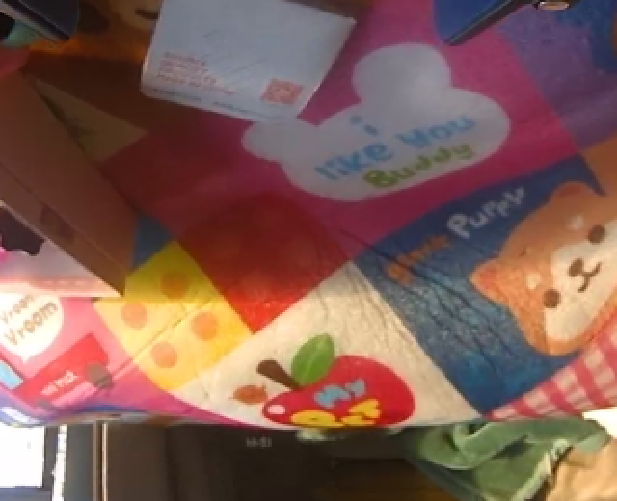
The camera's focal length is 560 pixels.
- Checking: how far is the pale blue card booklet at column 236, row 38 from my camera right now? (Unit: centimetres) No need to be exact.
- ~22 centimetres.
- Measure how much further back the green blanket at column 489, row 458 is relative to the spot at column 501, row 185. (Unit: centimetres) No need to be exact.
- ~46 centimetres.
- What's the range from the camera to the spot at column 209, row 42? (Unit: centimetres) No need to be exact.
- ~22 centimetres.
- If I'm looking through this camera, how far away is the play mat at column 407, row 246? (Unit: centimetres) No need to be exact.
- ~43 centimetres.
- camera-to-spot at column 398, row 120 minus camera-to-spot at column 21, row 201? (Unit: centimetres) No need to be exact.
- ~5 centimetres.
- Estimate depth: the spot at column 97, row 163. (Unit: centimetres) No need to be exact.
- ~34 centimetres.
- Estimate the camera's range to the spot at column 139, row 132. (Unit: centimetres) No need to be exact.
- ~31 centimetres.
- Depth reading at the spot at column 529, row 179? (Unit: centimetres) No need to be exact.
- ~37 centimetres.
